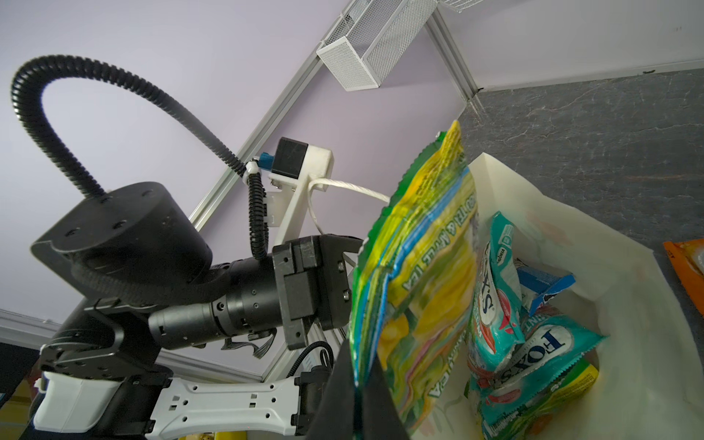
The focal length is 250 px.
Question: Is pixel (255, 289) or the blue bar wrapper seen at (541, 281) the nearer one?
[A] pixel (255, 289)
[B] the blue bar wrapper seen at (541, 281)
Answer: A

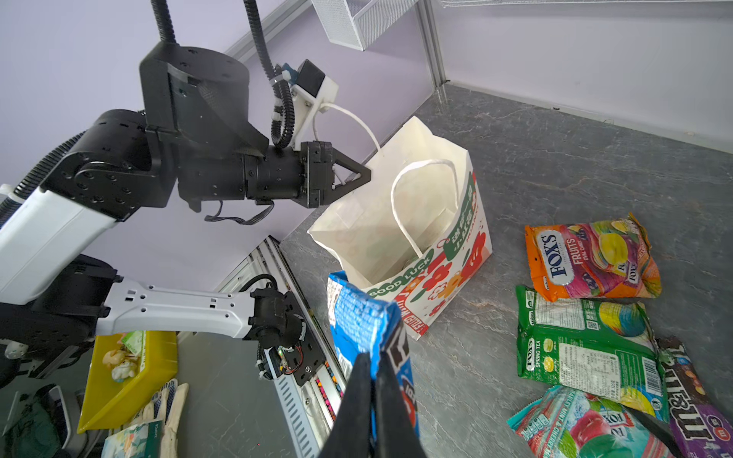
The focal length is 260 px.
Question: Is the green packet seen at (583, 340) or pixel (64, 165) the nearer one?
[A] pixel (64, 165)
[B] the green packet seen at (583, 340)
Answer: A

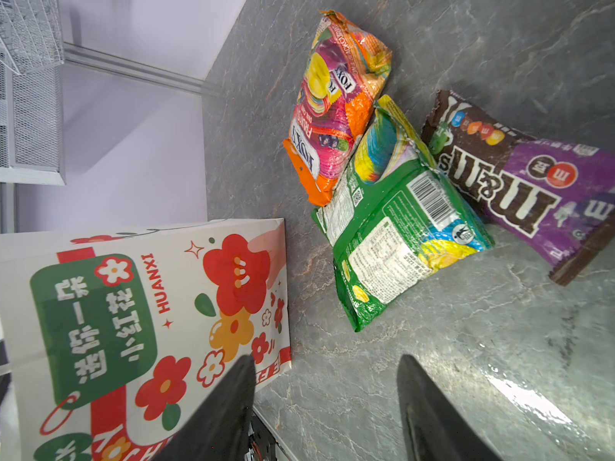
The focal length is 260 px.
Question: Is the purple packet seen at (542, 179) or pixel (137, 115) the nearer one?
[A] pixel (137, 115)
[B] the purple packet seen at (542, 179)
Answer: B

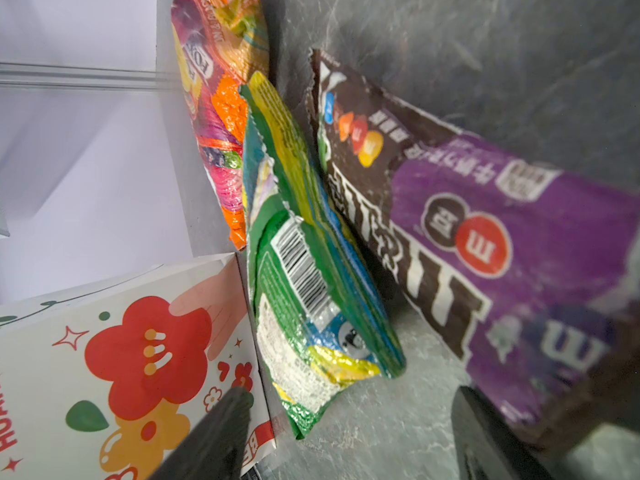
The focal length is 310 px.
Question: Is pixel (55, 94) or the green packets seen at (309, 268) the nearer one?
[A] pixel (55, 94)
[B] the green packets seen at (309, 268)
Answer: B

